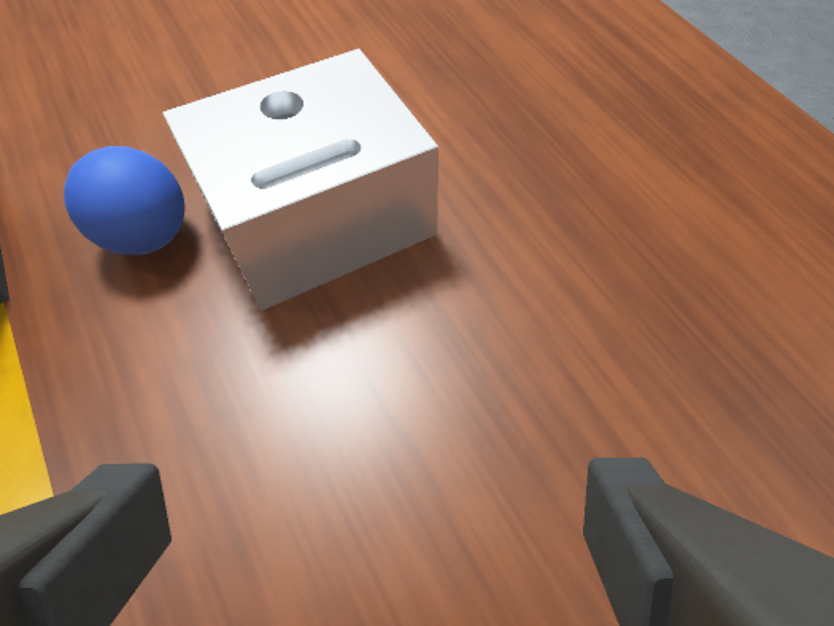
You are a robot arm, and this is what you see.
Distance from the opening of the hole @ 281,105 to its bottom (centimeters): 1.1
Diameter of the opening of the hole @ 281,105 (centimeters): 1.7
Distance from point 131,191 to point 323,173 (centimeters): 7.5
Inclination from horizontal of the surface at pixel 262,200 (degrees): 0
